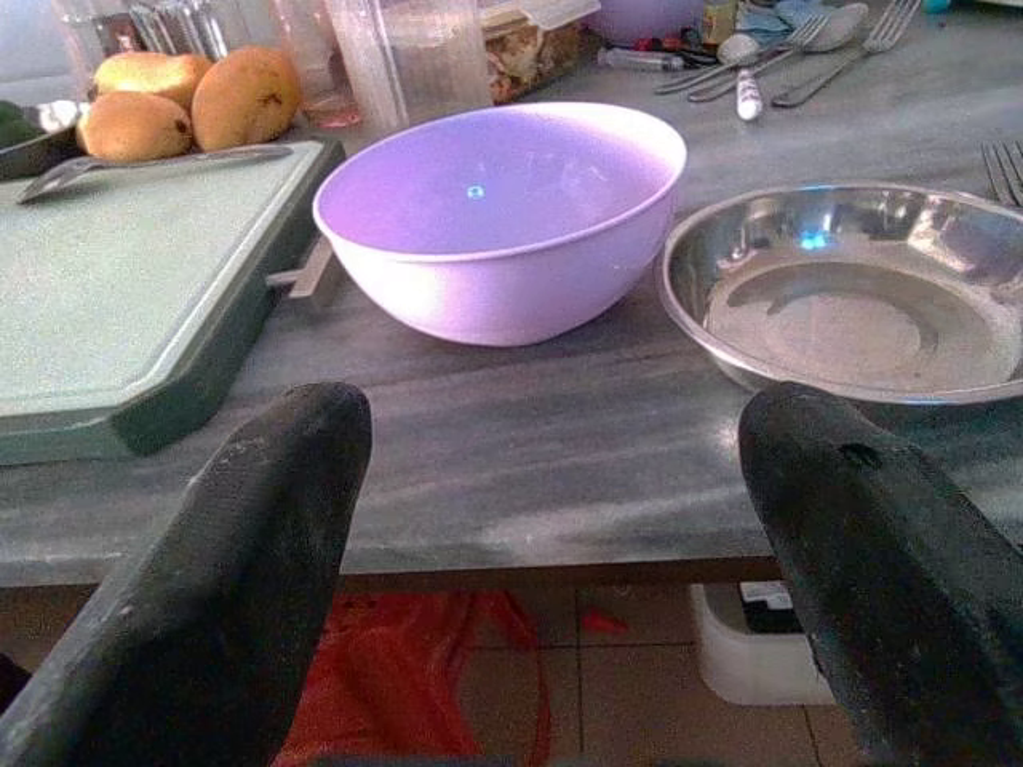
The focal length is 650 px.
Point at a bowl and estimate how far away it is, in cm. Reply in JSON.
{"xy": [499, 224], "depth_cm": 29.4}
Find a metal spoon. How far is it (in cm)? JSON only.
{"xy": [61, 174], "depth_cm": 42.2}
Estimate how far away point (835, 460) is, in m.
0.08
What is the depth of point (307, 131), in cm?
51.7
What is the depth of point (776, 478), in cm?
9.0
